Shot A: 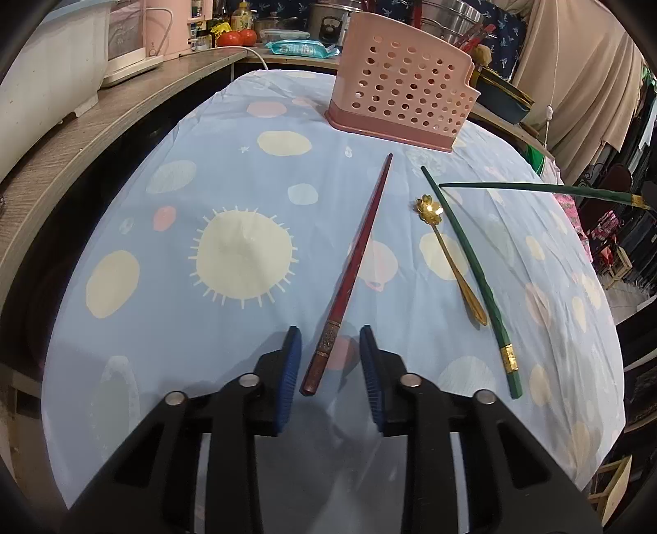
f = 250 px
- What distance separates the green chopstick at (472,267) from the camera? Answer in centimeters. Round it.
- The depth of the green chopstick at (472,267) is 18 cm.
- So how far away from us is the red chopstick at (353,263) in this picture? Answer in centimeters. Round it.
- The depth at the red chopstick at (353,263) is 16 cm.
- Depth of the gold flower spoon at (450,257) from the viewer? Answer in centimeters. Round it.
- Along the camera's viewing axis, the gold flower spoon at (450,257) is 18 cm out.
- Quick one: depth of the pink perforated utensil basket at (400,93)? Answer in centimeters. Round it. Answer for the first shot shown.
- The estimated depth of the pink perforated utensil basket at (400,93) from the camera is 23 cm.
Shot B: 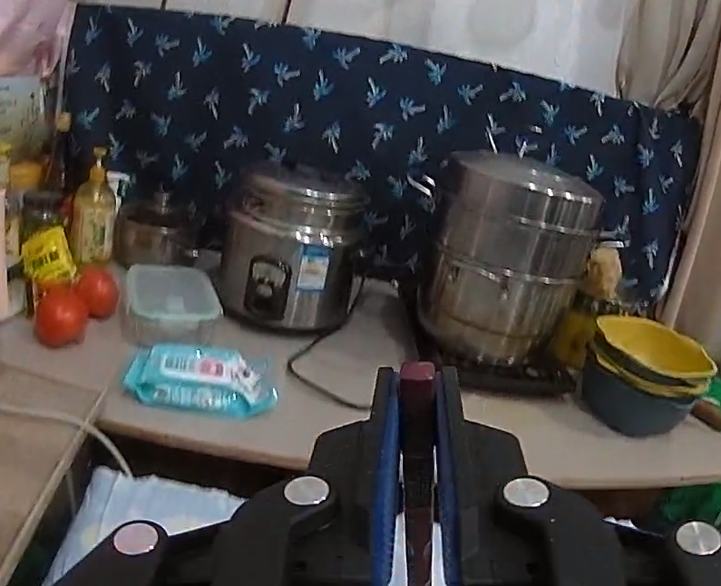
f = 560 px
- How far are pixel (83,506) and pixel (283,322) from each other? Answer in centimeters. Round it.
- Between pixel (83,506) and pixel (283,322), the distance is 48 cm.
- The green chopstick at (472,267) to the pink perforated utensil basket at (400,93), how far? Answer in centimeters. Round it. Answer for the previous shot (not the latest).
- In the real scene, the green chopstick at (472,267) and the pink perforated utensil basket at (400,93) are separated by 20 cm, point to point.
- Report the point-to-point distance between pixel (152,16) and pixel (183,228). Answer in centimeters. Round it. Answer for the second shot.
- Between pixel (152,16) and pixel (183,228), the distance is 45 cm.
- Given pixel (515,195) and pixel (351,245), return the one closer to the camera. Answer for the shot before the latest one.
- Of pixel (515,195) and pixel (351,245), the lower depth value goes to pixel (351,245).
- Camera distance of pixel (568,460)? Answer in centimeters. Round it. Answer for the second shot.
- The camera sees pixel (568,460) at a depth of 75 cm.
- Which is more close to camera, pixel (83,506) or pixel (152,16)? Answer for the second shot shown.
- Weighing pixel (83,506) against pixel (152,16) for camera distance, the nearer is pixel (83,506).
